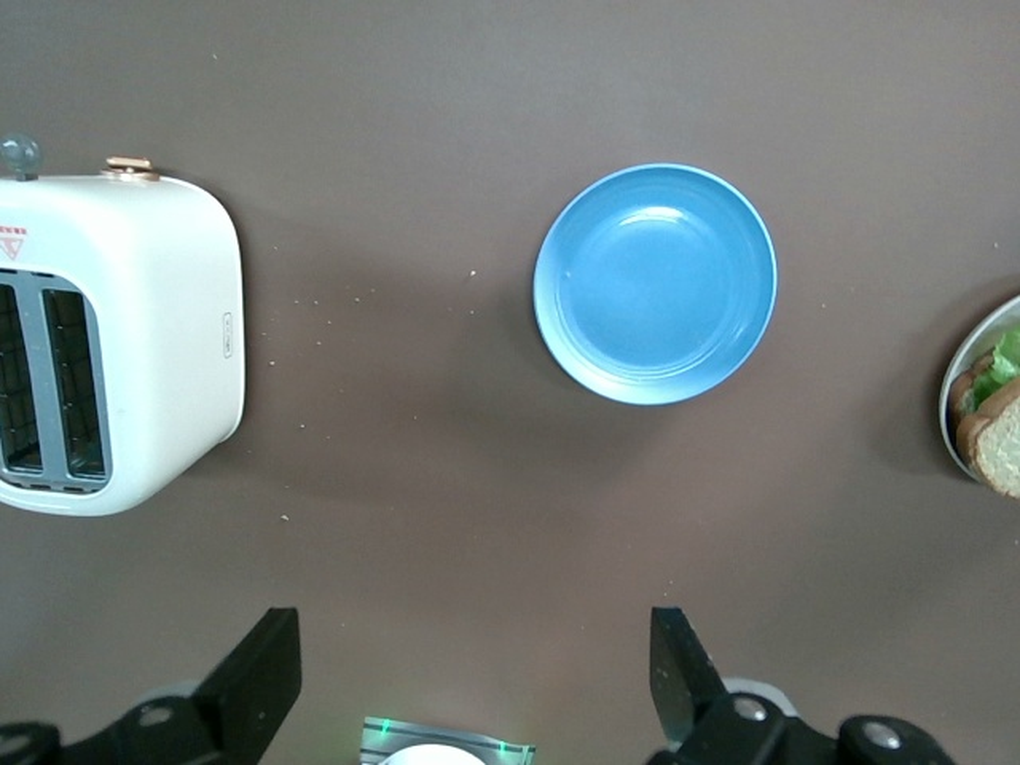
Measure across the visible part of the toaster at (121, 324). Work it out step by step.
Physical span: about 26.2 cm
Edges: (121, 158), (121, 510)
Span in pixels = 510 - 158 = 352 px
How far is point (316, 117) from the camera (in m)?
0.491
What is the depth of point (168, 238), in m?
0.415
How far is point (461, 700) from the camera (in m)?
0.677
